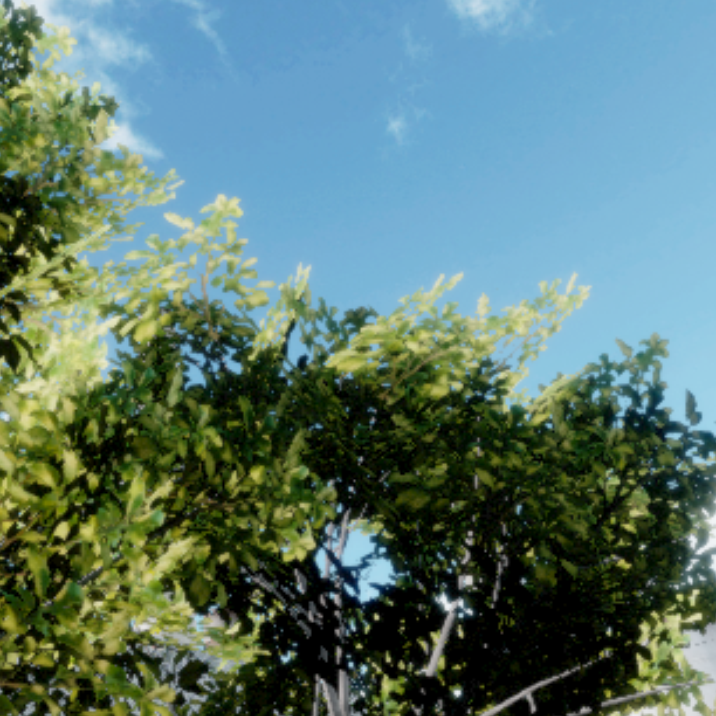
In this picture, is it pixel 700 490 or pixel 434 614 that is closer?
pixel 434 614

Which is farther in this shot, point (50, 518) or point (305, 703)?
point (305, 703)

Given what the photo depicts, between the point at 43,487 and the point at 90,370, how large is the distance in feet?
6.69

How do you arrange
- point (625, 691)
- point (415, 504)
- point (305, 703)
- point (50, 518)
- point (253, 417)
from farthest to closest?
1. point (305, 703)
2. point (625, 691)
3. point (415, 504)
4. point (253, 417)
5. point (50, 518)

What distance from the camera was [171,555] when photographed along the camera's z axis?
4558 mm

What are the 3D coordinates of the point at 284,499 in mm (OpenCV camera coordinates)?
(-467, 838, 4562)

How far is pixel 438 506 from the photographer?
6679 millimetres

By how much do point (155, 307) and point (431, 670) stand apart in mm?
3893

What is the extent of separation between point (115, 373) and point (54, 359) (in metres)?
1.01

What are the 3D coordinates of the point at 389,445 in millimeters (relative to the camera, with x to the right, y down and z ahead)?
(263, 825, 7388)

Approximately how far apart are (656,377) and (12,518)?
6.26 m

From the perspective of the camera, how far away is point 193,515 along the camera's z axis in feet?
15.1

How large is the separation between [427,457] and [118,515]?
2632 mm

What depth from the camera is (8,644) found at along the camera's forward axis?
3553 mm

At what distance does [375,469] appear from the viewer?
7.27m

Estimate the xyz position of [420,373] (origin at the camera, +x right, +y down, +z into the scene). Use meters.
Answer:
(0.56, 0.13, 7.31)

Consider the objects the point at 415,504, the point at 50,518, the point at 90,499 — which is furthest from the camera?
the point at 415,504

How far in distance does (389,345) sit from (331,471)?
1312mm

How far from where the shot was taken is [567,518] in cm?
722

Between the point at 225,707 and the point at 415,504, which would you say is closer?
the point at 415,504

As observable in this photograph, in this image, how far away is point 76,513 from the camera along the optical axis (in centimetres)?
430

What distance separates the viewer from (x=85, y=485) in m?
4.09

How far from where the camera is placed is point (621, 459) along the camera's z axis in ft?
21.1
